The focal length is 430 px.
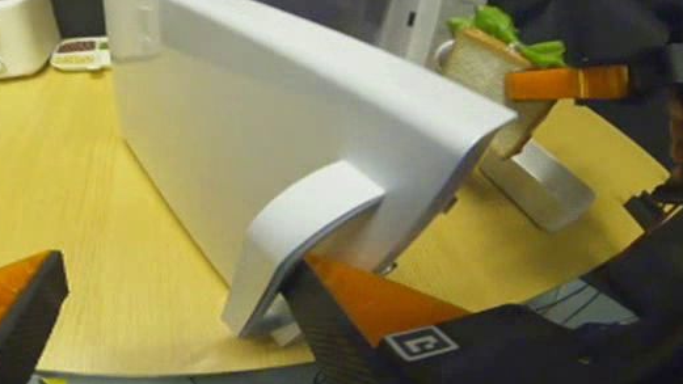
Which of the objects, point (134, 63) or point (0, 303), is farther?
point (134, 63)

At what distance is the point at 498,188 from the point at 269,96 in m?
0.447

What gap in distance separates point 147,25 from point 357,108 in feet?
0.614

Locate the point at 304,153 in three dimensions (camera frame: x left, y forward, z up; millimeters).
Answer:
(15, 167, 17)

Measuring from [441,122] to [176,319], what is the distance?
10.17 inches

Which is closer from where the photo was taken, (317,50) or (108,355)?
(317,50)

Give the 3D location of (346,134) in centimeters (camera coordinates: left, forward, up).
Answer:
(-0.2, 14.4, 2.2)

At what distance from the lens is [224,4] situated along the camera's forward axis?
18.2 cm

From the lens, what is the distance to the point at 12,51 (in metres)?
0.455

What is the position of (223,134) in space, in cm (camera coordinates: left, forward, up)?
(6.2, 21.4, 3.5)

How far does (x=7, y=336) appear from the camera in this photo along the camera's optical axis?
0.234 feet

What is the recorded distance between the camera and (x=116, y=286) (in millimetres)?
294

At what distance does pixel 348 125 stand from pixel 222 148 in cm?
10.6

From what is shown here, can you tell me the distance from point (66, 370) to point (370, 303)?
23.8 centimetres

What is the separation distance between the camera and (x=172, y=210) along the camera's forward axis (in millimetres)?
355

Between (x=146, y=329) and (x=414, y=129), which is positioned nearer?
(x=414, y=129)

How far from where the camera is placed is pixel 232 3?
0.187m

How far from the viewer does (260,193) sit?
210 mm

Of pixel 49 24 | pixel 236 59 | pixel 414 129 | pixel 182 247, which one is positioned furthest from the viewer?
pixel 49 24

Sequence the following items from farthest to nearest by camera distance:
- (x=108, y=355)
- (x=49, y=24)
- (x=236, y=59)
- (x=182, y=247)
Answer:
(x=49, y=24), (x=182, y=247), (x=108, y=355), (x=236, y=59)

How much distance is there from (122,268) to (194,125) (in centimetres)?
16.6

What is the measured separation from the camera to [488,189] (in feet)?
1.758

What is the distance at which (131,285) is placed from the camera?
0.984 feet
